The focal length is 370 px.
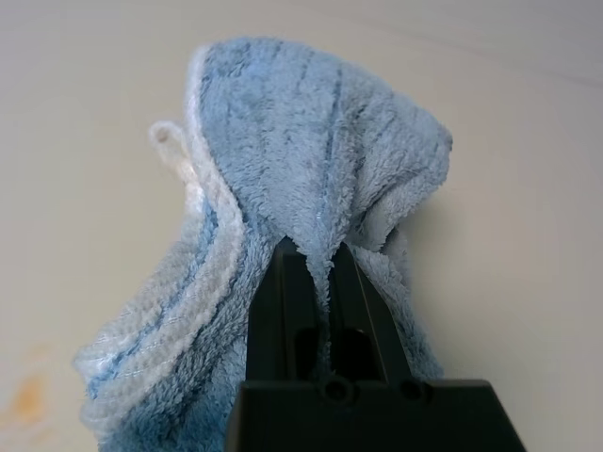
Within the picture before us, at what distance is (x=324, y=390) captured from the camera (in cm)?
6.2

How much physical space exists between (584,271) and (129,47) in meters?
0.378

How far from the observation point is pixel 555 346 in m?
0.218

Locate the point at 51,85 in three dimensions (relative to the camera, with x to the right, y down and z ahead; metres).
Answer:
(-0.193, -0.111, 0.288)

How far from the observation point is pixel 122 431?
0.098 metres

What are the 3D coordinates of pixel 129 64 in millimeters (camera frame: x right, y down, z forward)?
(-136, -131, 299)

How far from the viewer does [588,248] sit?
245mm

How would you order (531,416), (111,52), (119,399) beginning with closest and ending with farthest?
(119,399)
(531,416)
(111,52)

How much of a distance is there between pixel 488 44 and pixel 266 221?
0.303 m

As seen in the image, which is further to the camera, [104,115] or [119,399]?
[104,115]

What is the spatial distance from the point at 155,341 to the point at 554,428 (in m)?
0.220

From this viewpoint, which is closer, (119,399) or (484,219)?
(119,399)

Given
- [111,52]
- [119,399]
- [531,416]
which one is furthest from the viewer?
[111,52]

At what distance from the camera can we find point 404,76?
298 mm

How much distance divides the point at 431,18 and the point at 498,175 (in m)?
0.163

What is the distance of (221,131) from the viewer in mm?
131

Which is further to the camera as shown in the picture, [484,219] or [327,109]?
[484,219]

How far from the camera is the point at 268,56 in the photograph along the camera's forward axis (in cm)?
13.6

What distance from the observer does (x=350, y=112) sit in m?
0.130

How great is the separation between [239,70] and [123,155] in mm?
163

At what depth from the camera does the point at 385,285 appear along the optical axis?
0.379 feet

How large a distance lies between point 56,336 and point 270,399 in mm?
205

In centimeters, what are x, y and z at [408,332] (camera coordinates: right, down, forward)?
(3.4, 3.3, 11.3)
